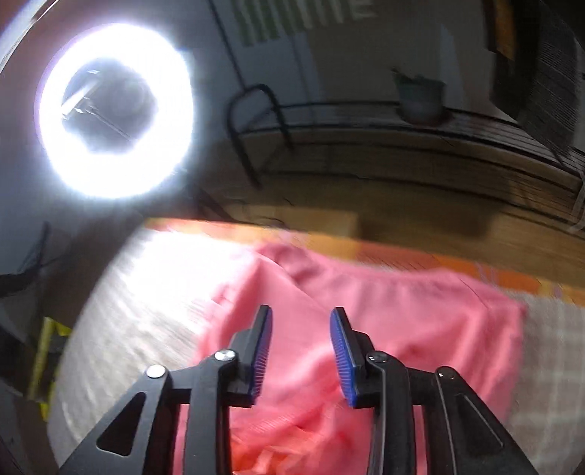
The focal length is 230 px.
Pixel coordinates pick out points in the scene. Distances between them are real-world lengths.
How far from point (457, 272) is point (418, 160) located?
74.7cm

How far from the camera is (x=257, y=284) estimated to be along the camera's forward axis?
7.66 inches

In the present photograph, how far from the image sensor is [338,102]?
0.760m

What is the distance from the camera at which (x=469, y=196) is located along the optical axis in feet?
2.001

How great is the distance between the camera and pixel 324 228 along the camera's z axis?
1.730 ft

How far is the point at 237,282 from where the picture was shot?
193 millimetres

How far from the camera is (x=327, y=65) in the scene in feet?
2.704

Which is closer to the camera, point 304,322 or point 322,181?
point 304,322

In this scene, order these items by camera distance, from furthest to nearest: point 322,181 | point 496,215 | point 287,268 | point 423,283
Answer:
point 322,181 → point 496,215 → point 287,268 → point 423,283

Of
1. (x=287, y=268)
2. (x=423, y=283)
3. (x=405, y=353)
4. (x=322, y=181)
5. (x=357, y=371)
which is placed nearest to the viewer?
(x=357, y=371)

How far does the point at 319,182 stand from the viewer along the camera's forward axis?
82.5 centimetres

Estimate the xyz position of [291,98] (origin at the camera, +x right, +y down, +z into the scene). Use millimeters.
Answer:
(-7, -692, 1014)

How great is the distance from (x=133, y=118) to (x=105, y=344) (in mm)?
306

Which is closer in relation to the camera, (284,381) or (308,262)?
(284,381)

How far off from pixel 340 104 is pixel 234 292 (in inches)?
31.72

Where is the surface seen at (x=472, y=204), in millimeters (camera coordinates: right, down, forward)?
(576, -115, 587)

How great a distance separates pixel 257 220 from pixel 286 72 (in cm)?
80.9

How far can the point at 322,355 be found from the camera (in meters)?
0.140

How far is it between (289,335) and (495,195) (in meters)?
0.817

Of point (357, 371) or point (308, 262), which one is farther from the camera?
point (308, 262)

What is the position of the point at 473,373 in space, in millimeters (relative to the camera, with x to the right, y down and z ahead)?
(114, 83, 94)

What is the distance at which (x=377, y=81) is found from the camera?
2.607 feet

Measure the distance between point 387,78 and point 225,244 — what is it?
3.188ft
